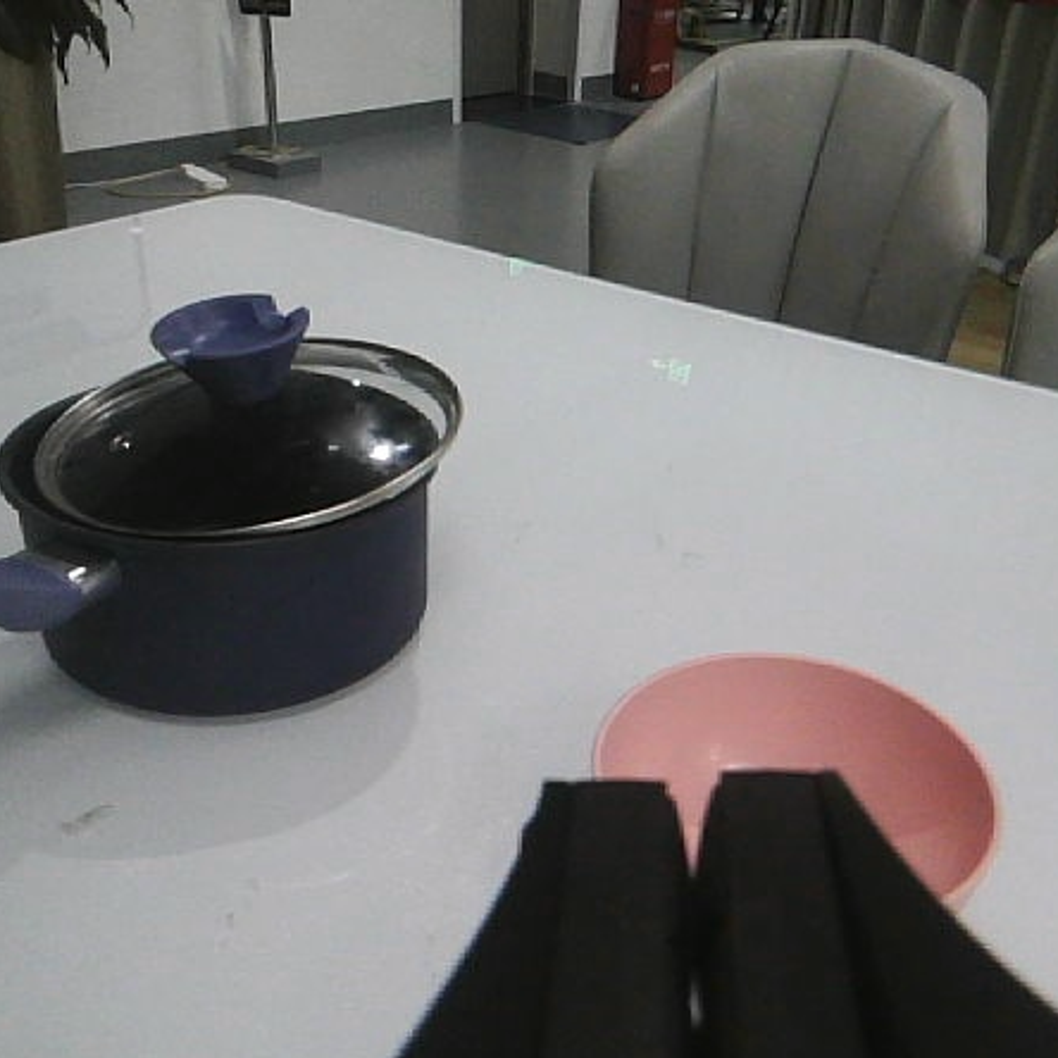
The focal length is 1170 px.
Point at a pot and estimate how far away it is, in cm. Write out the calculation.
Position in the image: (225, 561)
Edges: (122, 700), (261, 345)
Apparent span = √((261 - 122)² + (700 - 345)²) = 381 px
Real span ≈ 15.0 cm
Depth = focal length × real span / apparent span = 1170 × 15.0 / 381 = 46.1 cm
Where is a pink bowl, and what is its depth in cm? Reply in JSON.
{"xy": [723, 713], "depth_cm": 44.4}
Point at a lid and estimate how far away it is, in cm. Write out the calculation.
Position in the image: (315, 439)
Edges: (43, 494), (446, 378)
Apparent span = √((446 - 43)² + (494 - 378)²) = 419 px
Real span ≈ 17.0 cm
Depth = focal length × real span / apparent span = 1170 × 17.0 / 419 = 47.5 cm
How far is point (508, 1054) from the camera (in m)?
0.074
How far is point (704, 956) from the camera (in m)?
0.095
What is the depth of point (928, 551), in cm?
65.8
